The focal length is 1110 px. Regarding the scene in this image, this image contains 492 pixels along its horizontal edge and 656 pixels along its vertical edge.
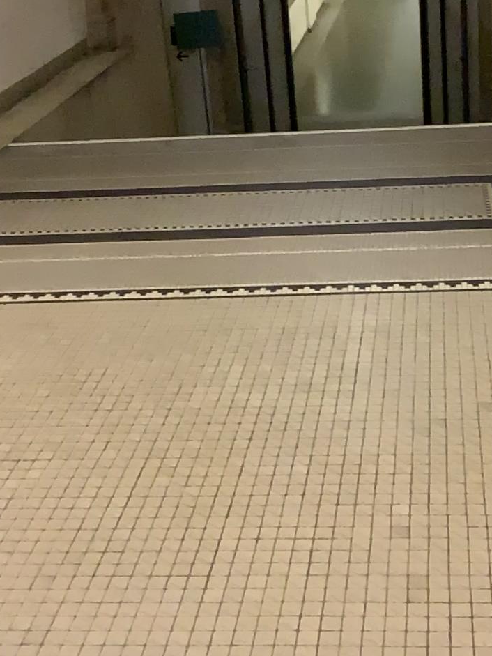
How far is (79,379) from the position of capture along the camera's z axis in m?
3.52

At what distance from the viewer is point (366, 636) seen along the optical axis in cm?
232

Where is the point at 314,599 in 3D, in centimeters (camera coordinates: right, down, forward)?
(15, 58, 244)

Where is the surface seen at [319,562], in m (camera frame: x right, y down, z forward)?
(0.17, 0.52, 2.55)

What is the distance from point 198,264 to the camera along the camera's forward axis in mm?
4306

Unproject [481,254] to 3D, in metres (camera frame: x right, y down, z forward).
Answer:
(0.88, -0.28, 4.12)

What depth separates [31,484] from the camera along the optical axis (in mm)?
2983

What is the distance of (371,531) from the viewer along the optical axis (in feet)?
8.65

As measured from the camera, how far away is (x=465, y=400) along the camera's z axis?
3139 millimetres

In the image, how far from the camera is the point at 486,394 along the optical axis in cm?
315

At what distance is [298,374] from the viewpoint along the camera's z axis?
11.2 ft

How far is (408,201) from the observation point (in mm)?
4686
